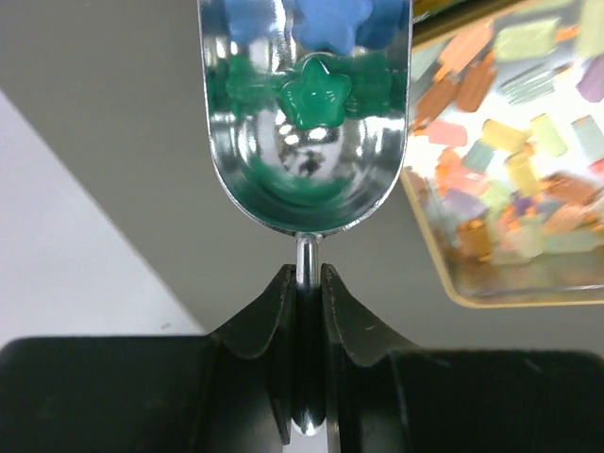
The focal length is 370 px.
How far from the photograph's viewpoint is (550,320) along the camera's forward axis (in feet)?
1.040

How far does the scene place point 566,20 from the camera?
0.583 feet

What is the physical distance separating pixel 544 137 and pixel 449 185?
63 mm

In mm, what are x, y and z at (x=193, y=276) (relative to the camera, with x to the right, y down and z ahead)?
(-140, 62, 458)

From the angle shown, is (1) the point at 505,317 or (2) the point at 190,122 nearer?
(2) the point at 190,122

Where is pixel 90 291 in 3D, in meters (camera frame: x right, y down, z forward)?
(-0.249, 0.074, 0.420)

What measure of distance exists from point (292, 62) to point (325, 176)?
0.033 metres

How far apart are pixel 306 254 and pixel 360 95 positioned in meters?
0.049

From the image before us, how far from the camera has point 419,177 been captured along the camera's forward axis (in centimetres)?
25.9

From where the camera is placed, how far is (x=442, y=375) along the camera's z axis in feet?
0.103

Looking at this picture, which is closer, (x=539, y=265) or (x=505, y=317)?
(x=539, y=265)

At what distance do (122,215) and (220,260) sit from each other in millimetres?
126

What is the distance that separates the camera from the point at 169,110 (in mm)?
299

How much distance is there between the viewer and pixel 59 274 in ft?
1.290

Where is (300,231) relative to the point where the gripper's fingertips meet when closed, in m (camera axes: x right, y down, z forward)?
(-0.003, -0.018, -0.038)

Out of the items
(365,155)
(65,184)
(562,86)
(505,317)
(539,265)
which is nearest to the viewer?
(365,155)

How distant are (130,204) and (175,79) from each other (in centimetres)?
17.7

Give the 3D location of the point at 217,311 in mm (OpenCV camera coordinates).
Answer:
(-120, 114, 496)

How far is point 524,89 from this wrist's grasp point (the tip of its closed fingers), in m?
0.163

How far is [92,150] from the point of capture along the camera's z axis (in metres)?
0.364

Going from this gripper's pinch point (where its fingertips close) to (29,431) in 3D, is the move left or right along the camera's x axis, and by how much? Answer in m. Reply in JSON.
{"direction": "left", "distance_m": 0.023}

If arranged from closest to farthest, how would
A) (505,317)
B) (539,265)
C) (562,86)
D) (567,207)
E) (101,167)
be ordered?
(562,86), (567,207), (539,265), (505,317), (101,167)

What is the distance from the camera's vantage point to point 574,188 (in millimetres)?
232

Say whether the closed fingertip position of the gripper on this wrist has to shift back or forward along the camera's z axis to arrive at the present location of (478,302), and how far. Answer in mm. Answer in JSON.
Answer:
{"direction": "forward", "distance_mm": 105}

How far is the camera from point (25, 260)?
367mm

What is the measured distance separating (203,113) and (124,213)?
0.194 meters

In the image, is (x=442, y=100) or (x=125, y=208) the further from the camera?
(x=125, y=208)
